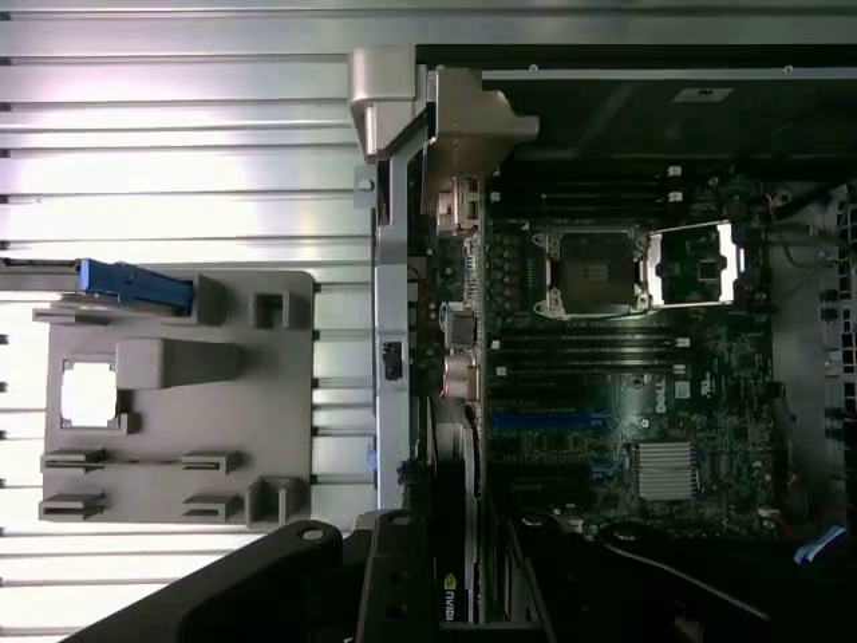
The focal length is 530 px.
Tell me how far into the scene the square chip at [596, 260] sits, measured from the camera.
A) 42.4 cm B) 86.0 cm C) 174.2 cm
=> A)
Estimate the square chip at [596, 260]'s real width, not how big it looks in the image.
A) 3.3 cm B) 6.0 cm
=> B)
